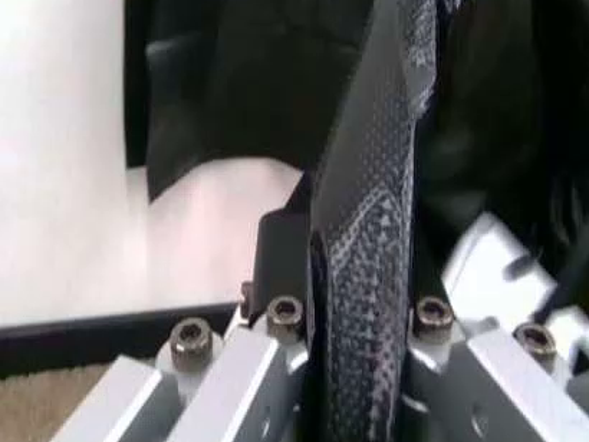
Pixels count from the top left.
### Can you estimate how far the spot at 7,211 is from the spot at 0,350? Give it in mm.
I get 133 mm.

### how far the spot at 295,134 from the spot at 3,190
Give it in mm.
About 295 mm apart.

### I need to know: is the spot at 19,389 over 320 mm from the camera? (Y/N)
Y

